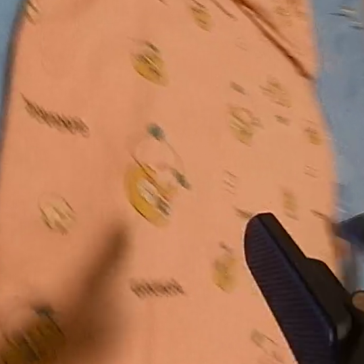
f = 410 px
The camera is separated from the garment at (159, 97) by 23 cm.
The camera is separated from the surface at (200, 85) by 27 cm.
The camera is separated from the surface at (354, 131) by 62 cm.
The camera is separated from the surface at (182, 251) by 22 cm.
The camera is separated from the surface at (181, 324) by 21 cm.
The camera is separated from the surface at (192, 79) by 27 cm.
